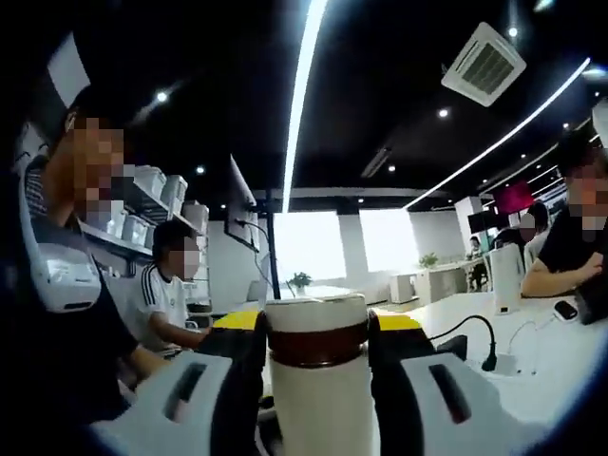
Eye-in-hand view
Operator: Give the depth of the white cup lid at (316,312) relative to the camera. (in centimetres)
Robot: 9 cm.
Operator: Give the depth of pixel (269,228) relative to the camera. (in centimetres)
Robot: 101 cm.
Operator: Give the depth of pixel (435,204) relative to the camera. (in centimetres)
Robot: 567 cm.
